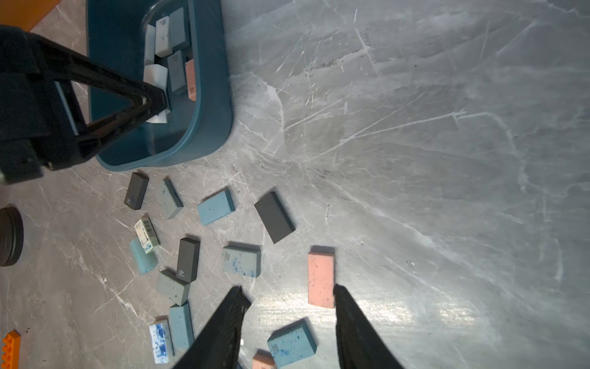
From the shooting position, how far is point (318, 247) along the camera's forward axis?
205mm

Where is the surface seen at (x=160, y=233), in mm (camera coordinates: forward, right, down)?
(283, -174, 68)

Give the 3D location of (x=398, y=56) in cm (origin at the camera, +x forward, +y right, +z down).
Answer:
(18.6, 9.9, -10.3)

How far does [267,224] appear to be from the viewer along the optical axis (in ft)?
0.708

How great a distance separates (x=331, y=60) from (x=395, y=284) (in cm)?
20.4

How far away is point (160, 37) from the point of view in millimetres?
279

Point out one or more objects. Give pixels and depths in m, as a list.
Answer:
- tub (211, 96): 0.198 m
- pink eraser (321, 277): 0.193 m

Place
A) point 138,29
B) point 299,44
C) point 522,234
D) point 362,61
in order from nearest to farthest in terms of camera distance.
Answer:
point 522,234 → point 362,61 → point 299,44 → point 138,29

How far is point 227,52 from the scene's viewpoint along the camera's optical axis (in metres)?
0.254

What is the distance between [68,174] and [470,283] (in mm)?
583

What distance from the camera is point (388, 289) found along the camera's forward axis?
181 millimetres

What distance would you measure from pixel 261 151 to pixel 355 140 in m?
0.100

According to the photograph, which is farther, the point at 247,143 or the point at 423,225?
the point at 247,143

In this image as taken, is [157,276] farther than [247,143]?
Yes

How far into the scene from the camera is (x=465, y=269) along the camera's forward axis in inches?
6.40

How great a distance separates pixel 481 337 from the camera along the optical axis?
0.158 meters

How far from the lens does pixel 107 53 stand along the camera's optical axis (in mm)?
262

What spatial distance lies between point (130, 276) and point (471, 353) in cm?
39.9
